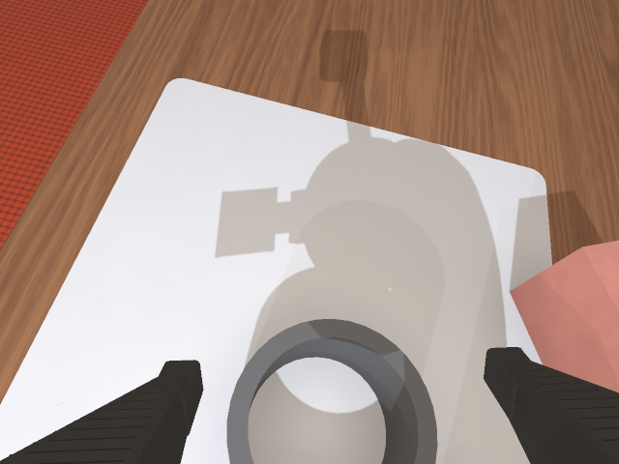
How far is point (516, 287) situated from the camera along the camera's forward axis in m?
0.279

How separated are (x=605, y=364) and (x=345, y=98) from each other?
250 millimetres

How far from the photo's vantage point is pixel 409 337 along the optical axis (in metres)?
0.262

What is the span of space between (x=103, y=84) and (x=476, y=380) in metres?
0.327

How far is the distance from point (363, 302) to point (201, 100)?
192mm

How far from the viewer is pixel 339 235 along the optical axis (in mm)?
288

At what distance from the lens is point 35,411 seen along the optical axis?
0.709 ft

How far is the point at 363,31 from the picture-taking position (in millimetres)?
390

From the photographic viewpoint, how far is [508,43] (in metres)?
0.412

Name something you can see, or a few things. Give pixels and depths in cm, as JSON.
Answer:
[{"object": "block", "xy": [576, 314], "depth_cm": 23.5}]

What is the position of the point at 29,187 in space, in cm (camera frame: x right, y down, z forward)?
(-61.0, -9.8, 93.6)

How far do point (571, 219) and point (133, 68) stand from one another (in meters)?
0.352

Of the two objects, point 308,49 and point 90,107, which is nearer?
point 90,107

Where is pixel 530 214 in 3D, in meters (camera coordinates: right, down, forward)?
(0.164, -0.013, 0.320)

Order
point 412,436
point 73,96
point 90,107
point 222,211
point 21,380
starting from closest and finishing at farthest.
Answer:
point 412,436 < point 21,380 < point 222,211 < point 90,107 < point 73,96

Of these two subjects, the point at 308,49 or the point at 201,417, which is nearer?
the point at 201,417

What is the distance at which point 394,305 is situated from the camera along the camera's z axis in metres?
0.270

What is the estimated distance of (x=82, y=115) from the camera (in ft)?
0.996
